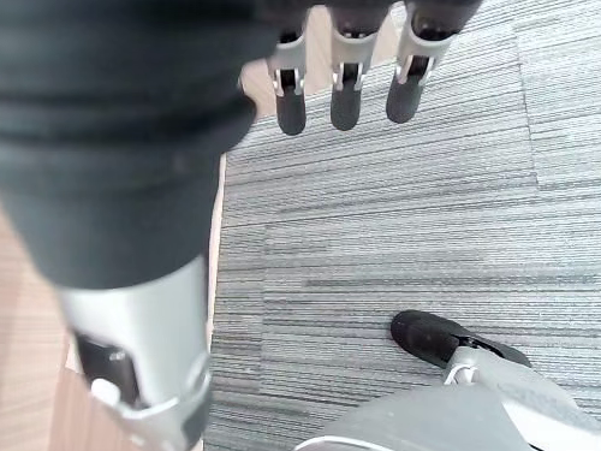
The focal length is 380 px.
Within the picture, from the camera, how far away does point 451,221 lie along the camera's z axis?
58.4 centimetres

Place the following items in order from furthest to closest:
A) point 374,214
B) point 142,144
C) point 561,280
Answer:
1. point 374,214
2. point 561,280
3. point 142,144

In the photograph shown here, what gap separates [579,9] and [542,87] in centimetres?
13.4

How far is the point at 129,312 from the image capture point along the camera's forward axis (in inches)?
2.59

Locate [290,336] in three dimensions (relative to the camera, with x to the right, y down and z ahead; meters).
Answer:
(-0.018, 0.183, 0.627)

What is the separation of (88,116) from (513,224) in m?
0.595

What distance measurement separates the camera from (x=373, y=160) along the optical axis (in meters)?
0.663

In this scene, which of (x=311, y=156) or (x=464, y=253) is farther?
(x=311, y=156)

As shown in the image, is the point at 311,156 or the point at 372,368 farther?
the point at 311,156

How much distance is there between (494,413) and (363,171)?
509 mm

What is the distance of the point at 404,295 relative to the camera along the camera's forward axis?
578mm

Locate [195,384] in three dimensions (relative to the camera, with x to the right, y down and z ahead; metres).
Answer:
(-0.024, 0.036, 0.084)

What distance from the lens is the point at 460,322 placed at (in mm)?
541

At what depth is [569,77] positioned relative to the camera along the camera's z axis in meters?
0.576

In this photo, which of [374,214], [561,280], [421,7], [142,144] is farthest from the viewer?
[374,214]

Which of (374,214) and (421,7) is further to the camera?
(374,214)

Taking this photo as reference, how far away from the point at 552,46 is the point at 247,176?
1.764 ft

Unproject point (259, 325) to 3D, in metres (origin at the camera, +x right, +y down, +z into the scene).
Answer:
(-0.073, 0.174, 0.656)

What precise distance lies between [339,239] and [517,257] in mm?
248

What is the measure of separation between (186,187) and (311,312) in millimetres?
586

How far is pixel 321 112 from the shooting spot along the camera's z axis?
0.745 m

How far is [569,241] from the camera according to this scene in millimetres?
521

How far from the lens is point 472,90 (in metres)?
0.628
